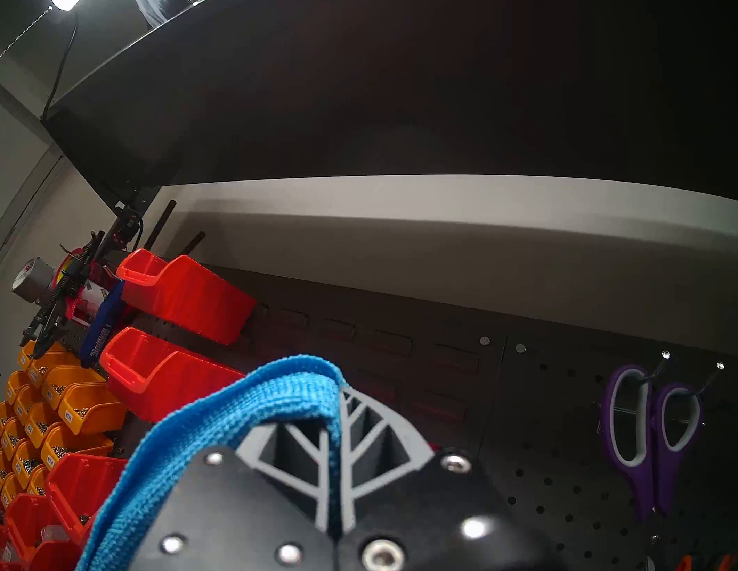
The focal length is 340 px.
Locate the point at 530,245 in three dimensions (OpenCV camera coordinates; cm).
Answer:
(24.5, -6.2, 51.5)

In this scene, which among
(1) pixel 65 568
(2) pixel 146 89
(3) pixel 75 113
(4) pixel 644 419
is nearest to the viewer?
(4) pixel 644 419

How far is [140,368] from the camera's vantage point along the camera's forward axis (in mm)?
341

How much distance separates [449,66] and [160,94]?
424 mm

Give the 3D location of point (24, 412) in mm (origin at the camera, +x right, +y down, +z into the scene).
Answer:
(-620, 229, 456)

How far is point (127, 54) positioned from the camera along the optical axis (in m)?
0.390

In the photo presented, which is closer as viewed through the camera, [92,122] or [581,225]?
[581,225]

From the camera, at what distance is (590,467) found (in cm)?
26.8

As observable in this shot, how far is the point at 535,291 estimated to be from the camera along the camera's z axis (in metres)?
0.478

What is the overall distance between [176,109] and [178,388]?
1.440 ft

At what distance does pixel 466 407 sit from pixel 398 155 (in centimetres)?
32.9

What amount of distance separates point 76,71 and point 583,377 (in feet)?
9.140

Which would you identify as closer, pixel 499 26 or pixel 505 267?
pixel 499 26

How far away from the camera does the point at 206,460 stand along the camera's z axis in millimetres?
71

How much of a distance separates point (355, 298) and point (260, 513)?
1.249 feet

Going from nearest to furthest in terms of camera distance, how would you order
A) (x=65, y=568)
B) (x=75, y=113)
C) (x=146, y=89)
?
(x=65, y=568) → (x=146, y=89) → (x=75, y=113)

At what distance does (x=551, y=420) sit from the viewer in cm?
29.9

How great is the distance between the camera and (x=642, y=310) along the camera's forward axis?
0.415 meters

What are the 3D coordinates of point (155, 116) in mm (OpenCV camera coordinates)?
(-355, -290, 508)

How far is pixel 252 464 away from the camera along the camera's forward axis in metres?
0.071

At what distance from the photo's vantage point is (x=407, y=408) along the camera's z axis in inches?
13.64

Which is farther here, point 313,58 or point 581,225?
point 581,225

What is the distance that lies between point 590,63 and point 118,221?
3.232ft
